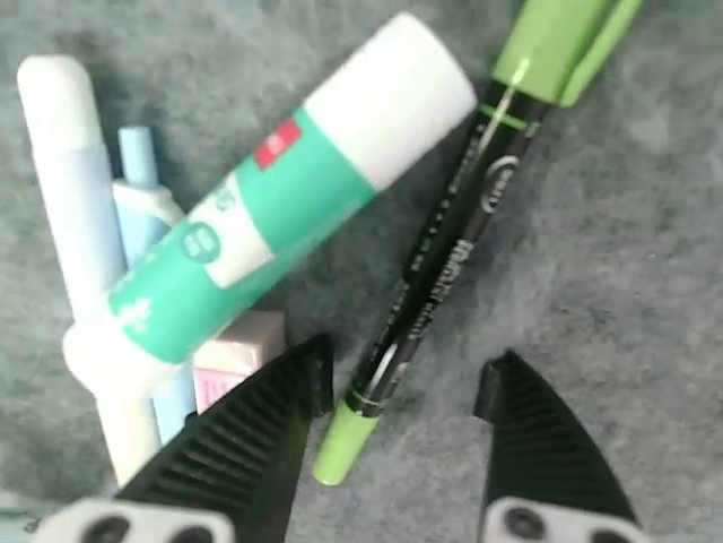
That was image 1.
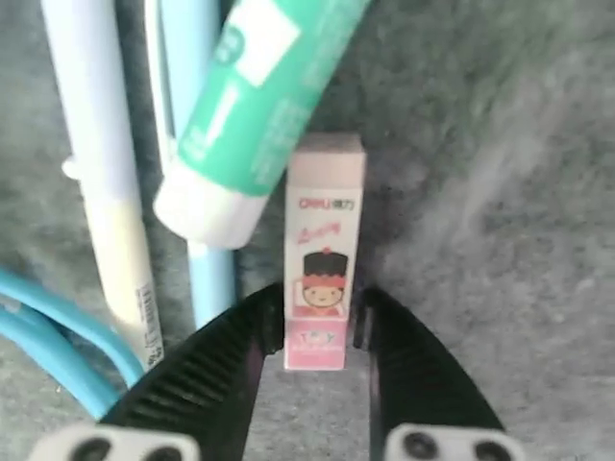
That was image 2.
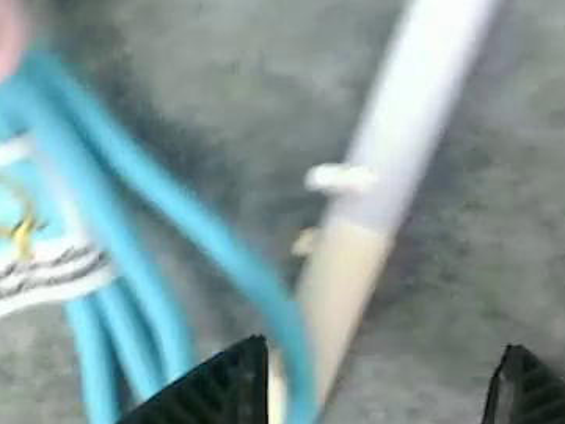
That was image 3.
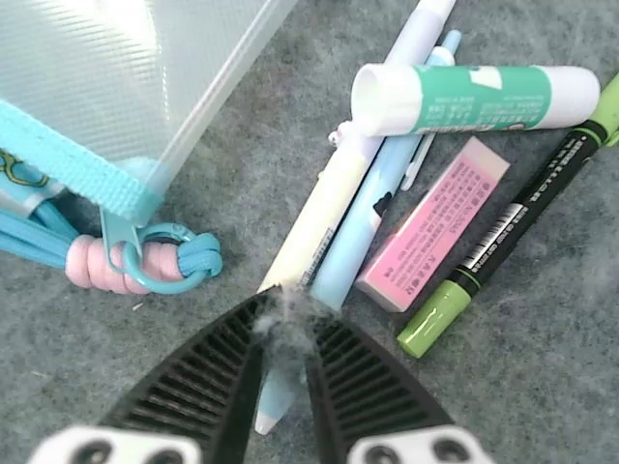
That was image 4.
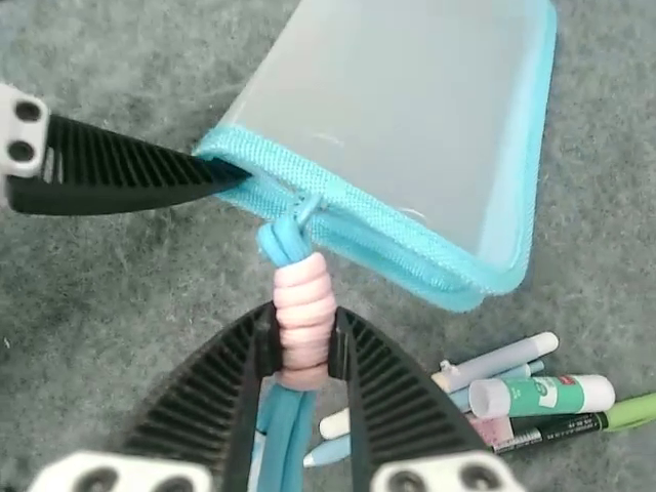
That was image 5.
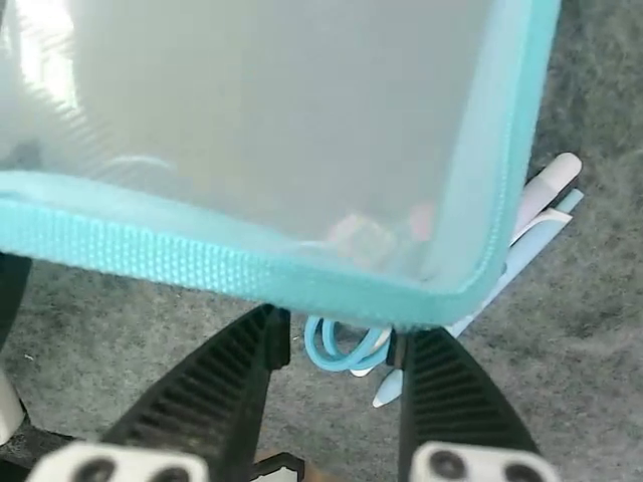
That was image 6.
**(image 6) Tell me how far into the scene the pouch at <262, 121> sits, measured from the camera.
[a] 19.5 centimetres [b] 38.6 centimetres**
[a]

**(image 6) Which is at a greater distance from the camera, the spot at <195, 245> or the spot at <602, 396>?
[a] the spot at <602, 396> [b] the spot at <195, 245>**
[a]

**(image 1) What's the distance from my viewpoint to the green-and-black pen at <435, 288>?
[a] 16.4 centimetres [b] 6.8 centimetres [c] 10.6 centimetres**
[c]

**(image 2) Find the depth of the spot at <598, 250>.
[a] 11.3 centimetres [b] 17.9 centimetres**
[a]

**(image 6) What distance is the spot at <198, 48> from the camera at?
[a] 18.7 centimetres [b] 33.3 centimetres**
[a]

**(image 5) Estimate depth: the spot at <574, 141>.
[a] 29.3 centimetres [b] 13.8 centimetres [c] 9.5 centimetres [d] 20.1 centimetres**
[a]

